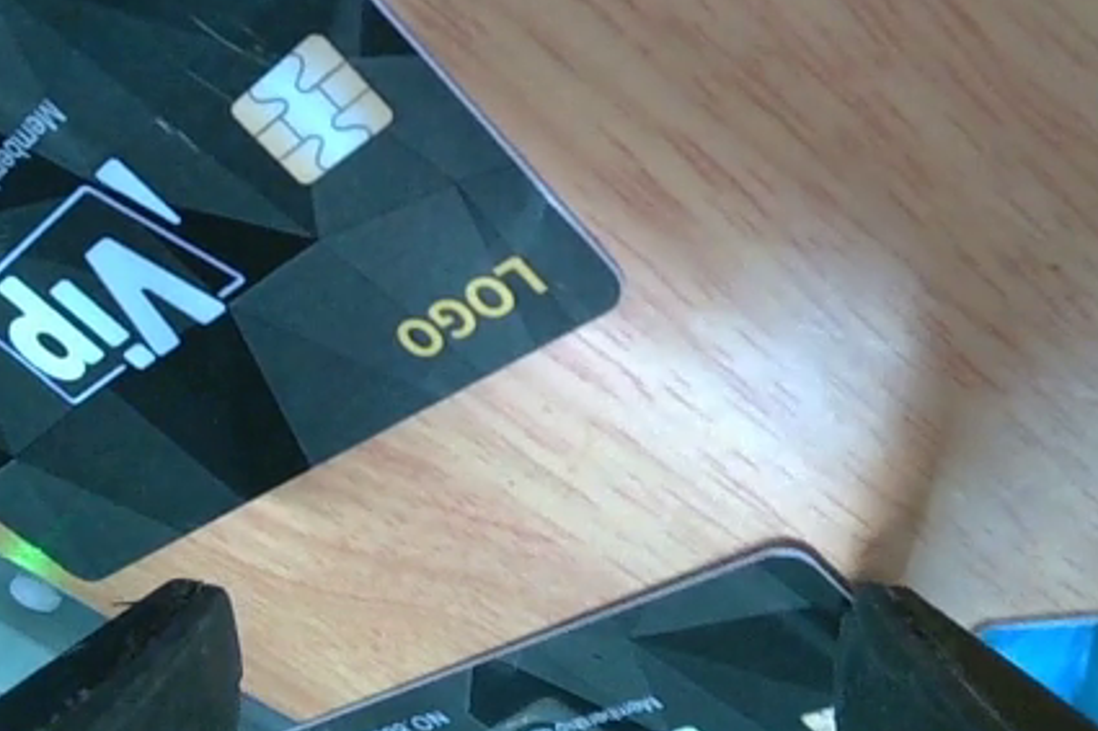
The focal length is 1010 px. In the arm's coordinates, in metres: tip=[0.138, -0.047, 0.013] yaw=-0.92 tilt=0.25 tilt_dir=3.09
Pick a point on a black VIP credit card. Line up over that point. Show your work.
Black VIP credit card: pixel (138, 223)
Spot straight below the gripper: (552, 560)
Offset right in the picture ≈ -0.037 m
Offset up in the picture ≈ 0.036 m
Picture right, in the arm's axes = (cos(yaw), sin(yaw)) = (cos(-0.92), sin(-0.92)) = (0.606, -0.796)
Picture up, in the arm's axes = (-sin(yaw), cos(yaw)) = (0.796, 0.606)
Move = offset right × picture right + offset up × picture up = -0.037 × (0.606, -0.796) + 0.036 × (0.796, 0.606) = (0.006, 0.051) m
Goal = tip + move = (0.138, -0.047) + (0.006, 0.051) = (0.144, 0.004) m
Distance to move = √(0.006² + 0.051²) = 0.051 m
Already lined up (within 0.02 m)? 0.051 ≥ 0.02, so no
